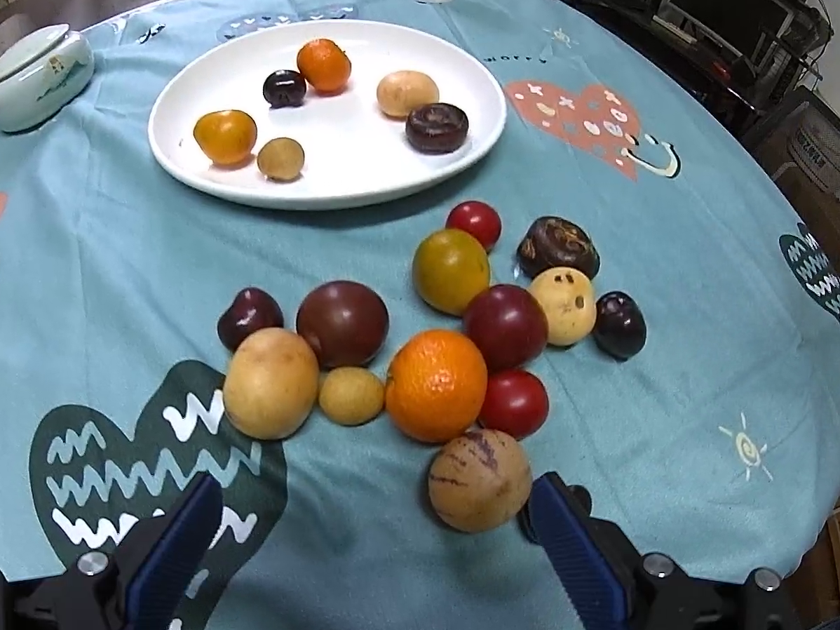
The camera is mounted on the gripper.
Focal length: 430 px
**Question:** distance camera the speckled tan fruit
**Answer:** The speckled tan fruit sits about 5.8 in away.

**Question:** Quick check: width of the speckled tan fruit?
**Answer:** Looks like 1.6 in.

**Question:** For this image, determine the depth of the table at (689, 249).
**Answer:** 9.9 in.

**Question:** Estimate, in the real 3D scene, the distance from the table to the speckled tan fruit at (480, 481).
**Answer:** Somewhere around 10.1 in.

